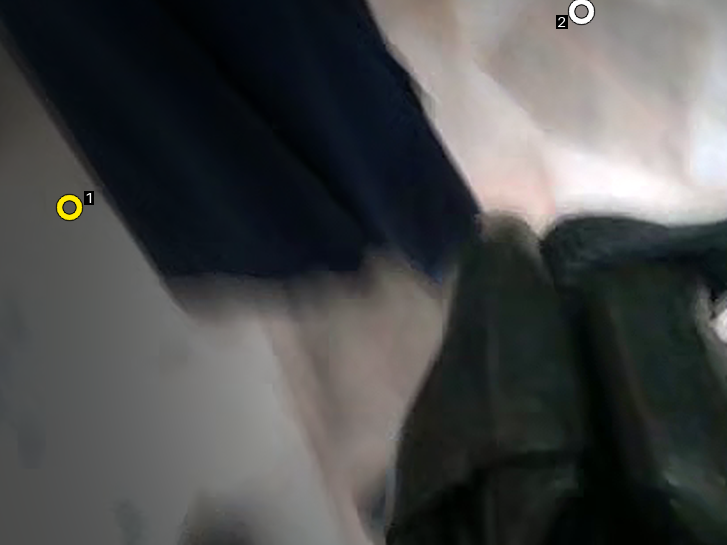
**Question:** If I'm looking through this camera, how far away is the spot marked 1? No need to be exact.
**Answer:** It's roughly 88 cm from the lens.

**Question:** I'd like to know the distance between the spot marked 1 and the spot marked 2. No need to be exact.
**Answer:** Looks like 65 cm.

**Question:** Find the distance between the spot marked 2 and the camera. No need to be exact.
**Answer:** Somewhere near 85 cm.

